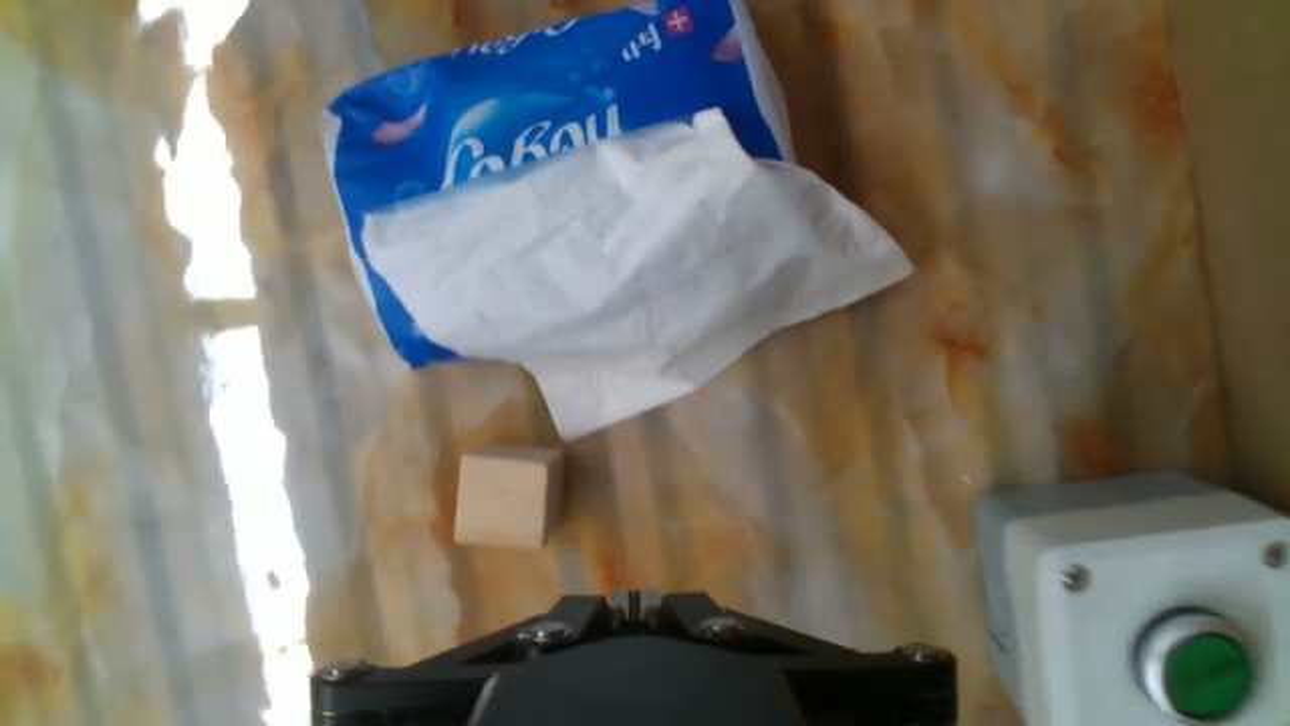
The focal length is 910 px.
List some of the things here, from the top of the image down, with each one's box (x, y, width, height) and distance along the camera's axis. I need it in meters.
1. blue tissue pack: [322, 0, 470, 367], 0.286 m
2. wooden cube: [454, 446, 110, 103], 0.306 m

